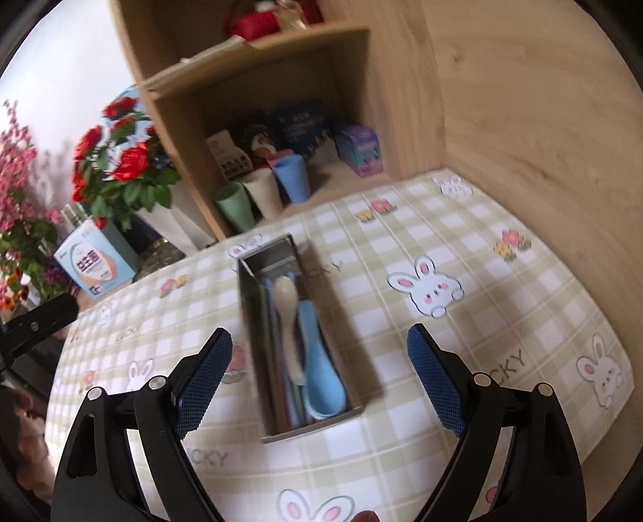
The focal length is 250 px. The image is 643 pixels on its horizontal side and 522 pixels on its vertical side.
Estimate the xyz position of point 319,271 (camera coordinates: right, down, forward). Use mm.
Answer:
(3, 7, 373)

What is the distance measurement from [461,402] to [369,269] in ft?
0.953

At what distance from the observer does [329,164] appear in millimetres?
720

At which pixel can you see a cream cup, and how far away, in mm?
(263, 193), 529 mm

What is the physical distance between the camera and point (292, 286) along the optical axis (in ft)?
1.066

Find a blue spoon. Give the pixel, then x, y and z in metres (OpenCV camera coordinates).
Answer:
[322,370], at (0.005, 0.104, 0.237)

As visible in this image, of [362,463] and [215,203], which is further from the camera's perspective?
[215,203]

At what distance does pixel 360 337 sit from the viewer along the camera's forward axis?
0.908 ft

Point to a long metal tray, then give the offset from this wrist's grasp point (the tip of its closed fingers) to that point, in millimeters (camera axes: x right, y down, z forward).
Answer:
(318, 428), offset (0, 104, 54)

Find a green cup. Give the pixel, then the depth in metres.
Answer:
[235, 209], 0.508 metres

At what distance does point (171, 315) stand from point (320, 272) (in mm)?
287

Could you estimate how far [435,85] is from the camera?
1.201 feet

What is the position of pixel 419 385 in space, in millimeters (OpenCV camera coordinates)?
(104, 121, 216)

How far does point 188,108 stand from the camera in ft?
1.535

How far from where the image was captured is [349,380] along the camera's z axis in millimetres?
208

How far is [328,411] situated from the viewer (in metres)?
0.198

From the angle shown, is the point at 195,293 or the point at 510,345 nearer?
the point at 510,345

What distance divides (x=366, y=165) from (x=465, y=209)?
283 mm

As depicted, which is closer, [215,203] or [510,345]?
[510,345]

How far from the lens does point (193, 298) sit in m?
0.412

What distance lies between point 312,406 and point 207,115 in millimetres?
780

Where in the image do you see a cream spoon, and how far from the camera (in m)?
[287, 305], 0.312 m

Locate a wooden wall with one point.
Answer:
[543,141]
